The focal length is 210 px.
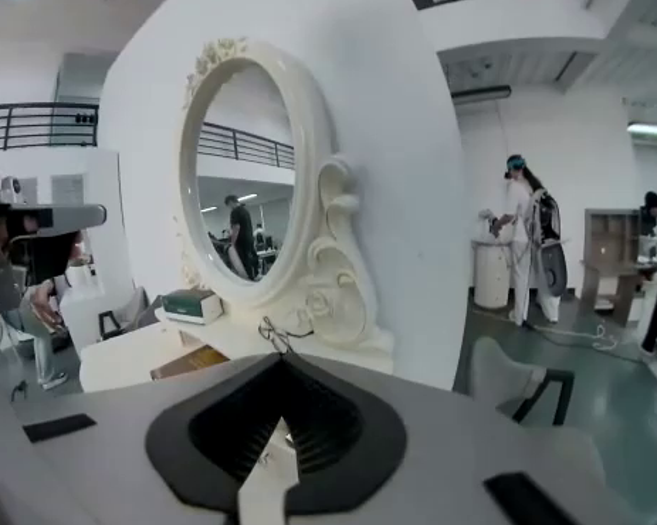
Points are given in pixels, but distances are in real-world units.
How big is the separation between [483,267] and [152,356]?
3.226m

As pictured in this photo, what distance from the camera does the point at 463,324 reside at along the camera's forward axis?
0.326 meters

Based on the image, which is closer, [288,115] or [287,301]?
[288,115]

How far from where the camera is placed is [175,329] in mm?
545

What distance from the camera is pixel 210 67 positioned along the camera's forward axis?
15.12 inches

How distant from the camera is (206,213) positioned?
0.603m

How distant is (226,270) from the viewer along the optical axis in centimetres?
59.9

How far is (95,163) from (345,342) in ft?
7.085

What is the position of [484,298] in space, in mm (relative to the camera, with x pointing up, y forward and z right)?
(-479, 2558, 2024)

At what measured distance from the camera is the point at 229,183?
0.524 meters

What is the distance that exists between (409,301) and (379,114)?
308 mm

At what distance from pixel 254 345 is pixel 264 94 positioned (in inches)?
22.95

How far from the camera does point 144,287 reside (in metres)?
1.173

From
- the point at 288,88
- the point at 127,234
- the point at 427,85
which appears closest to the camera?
the point at 427,85

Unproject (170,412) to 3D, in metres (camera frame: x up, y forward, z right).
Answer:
(-0.050, 0.050, -0.048)

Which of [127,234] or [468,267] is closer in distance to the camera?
[468,267]

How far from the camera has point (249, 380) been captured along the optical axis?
0.260 ft

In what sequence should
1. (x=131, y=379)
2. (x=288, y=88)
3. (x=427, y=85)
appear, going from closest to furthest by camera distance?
(x=427, y=85), (x=288, y=88), (x=131, y=379)

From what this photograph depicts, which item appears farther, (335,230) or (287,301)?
(287,301)

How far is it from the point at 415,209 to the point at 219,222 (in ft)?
1.731

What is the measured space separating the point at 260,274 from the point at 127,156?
4.950 ft

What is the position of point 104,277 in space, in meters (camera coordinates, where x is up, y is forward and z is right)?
(-0.155, 1.138, -1.744)

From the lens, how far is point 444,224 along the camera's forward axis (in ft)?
1.019
